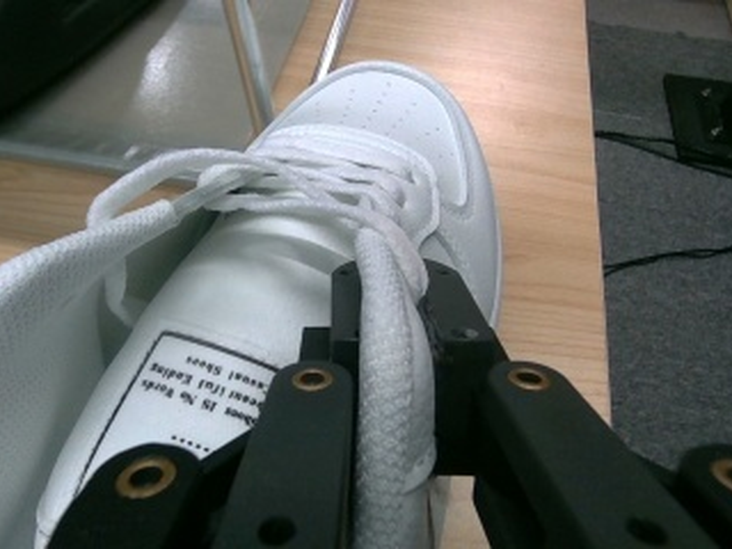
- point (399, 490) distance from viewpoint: 6.7 cm
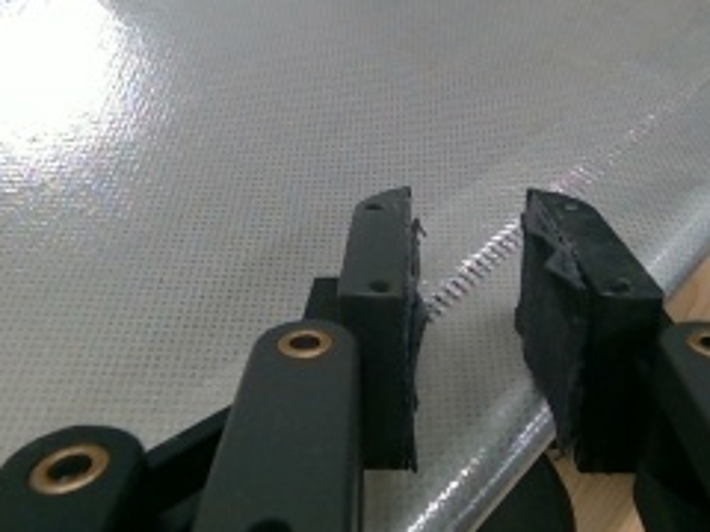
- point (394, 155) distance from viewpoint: 14.4 cm
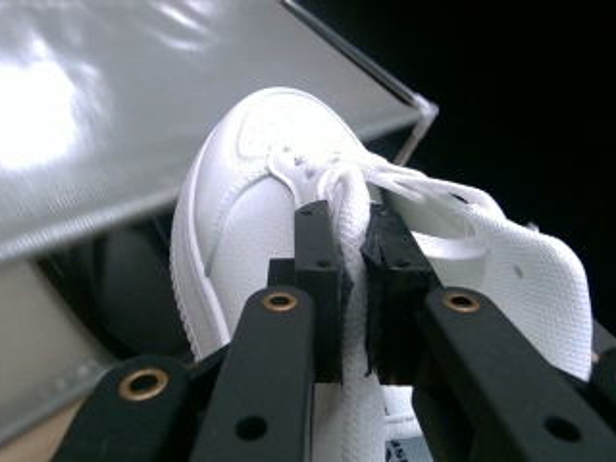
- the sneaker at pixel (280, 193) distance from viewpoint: 15.6 cm
